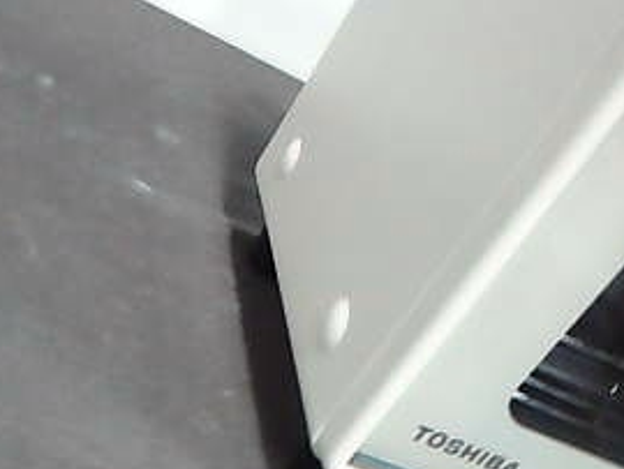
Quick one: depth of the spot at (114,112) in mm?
Its depth is about 547 mm.

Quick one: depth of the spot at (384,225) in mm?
Its depth is about 351 mm.

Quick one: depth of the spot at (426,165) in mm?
Its depth is about 343 mm.

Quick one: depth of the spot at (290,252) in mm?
Its depth is about 416 mm.

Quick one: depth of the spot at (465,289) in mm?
Its depth is about 298 mm.

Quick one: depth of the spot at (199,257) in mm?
Its depth is about 465 mm.

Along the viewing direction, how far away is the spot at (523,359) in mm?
Roughly 315 mm from the viewpoint.

